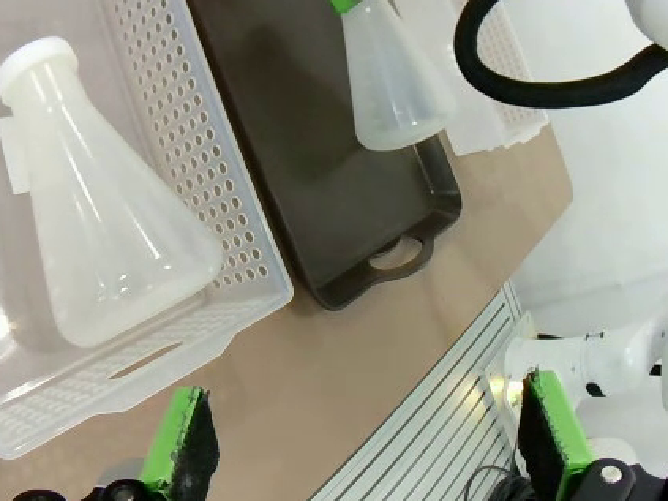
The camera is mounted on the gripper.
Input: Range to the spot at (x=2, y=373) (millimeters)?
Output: The spot at (x=2, y=373) sits 288 mm from the camera.
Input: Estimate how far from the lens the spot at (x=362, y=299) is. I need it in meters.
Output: The spot at (x=362, y=299) sits 0.534 m from the camera.
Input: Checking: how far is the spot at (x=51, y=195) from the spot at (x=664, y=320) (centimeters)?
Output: From the spot at (x=51, y=195) to the spot at (x=664, y=320) it is 87.9 cm.
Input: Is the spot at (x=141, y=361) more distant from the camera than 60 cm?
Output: no
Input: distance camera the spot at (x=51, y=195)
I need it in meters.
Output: Measured from the camera, the spot at (x=51, y=195) is 0.279 m away.
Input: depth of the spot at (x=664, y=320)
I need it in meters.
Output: From the lens, the spot at (x=664, y=320) is about 0.815 m away.
